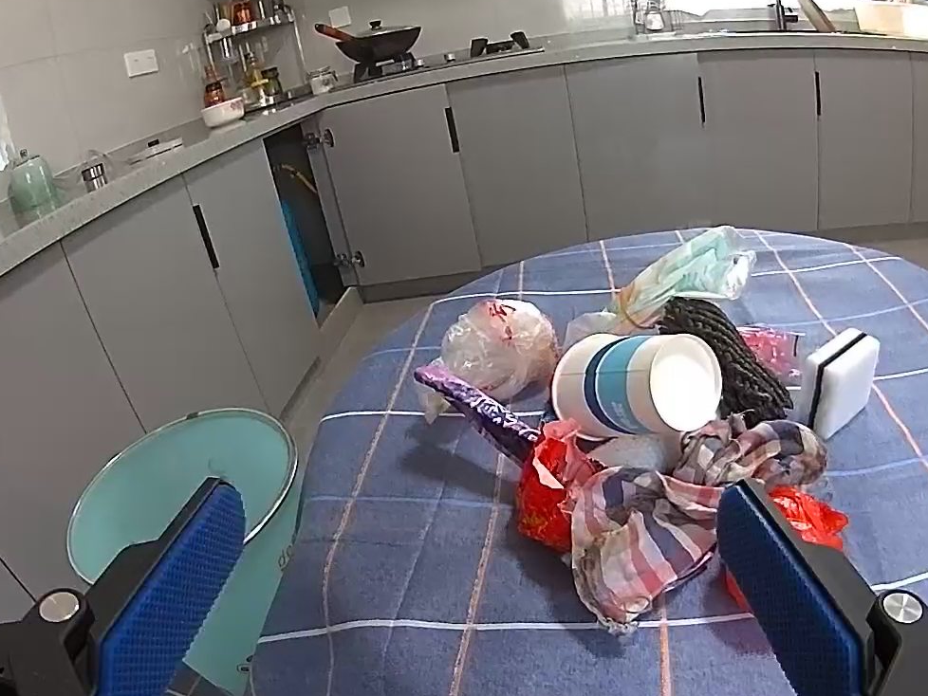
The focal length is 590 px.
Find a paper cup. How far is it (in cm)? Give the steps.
Position in the image: (636, 387)
Opposite edges: (630, 434), (642, 335)
Span in pixels = √((642 − 630)² + (434 − 335)²) = 100 px
Real span ≈ 5.4 cm
Distance = focal length × real span ÷ span in pixels = 590 × 5.4 ÷ 100 = 31.9 cm
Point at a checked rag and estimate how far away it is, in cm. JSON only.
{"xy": [669, 505], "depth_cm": 27.5}
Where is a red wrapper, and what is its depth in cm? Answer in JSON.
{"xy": [546, 496], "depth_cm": 28.0}
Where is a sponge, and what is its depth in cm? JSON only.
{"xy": [844, 373], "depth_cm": 30.2}
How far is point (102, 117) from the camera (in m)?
1.48
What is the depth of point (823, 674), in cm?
6.0
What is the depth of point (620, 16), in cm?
208.4
